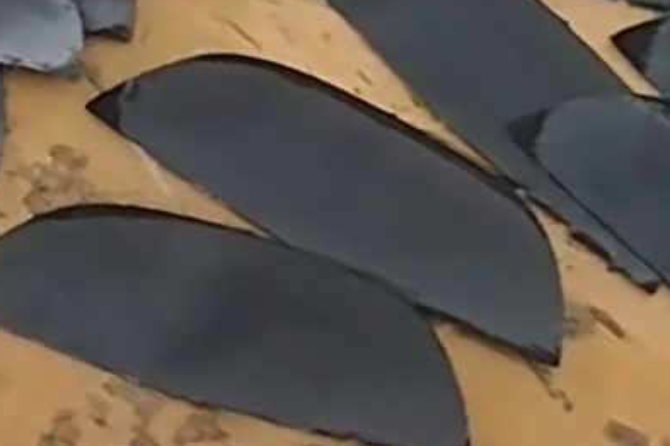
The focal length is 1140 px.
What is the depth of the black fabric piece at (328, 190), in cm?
31.7
